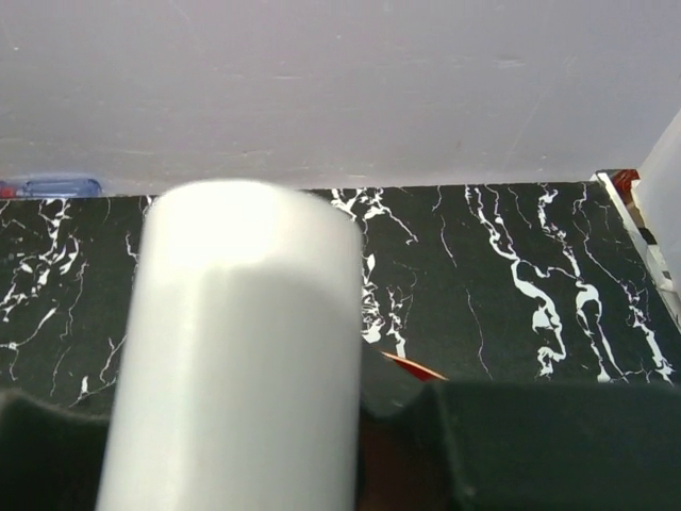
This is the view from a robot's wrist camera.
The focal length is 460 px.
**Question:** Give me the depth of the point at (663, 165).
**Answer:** About 44.9cm

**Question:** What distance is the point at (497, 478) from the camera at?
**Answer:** About 3.2cm

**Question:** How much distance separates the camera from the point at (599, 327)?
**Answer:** About 36.9cm

